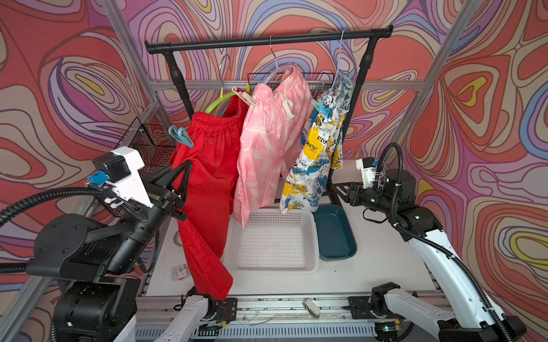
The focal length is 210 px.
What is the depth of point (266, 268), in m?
0.835
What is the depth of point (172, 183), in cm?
35.3
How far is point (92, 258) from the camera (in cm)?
25.6
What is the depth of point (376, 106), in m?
1.020
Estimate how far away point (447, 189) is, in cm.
80.7
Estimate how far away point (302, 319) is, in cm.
73.4
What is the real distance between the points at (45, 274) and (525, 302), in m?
1.000
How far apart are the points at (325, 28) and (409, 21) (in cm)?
30.1
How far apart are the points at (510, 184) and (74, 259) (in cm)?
97.5
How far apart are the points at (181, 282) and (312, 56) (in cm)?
103.4
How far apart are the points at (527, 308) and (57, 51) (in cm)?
139.7
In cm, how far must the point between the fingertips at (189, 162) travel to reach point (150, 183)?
7.8
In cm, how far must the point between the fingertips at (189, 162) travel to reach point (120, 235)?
16.1
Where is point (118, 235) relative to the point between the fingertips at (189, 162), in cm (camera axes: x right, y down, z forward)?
-5.3, 11.1, -10.9
